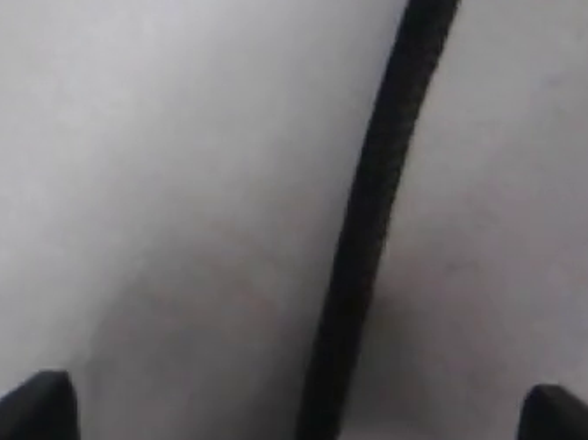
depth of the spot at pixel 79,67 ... 122mm
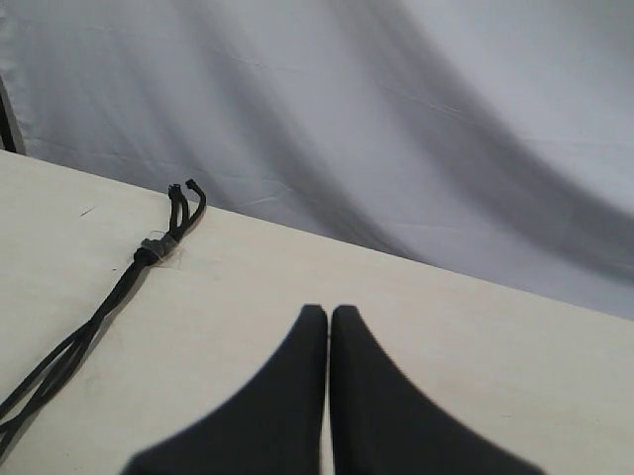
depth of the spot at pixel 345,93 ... 860mm
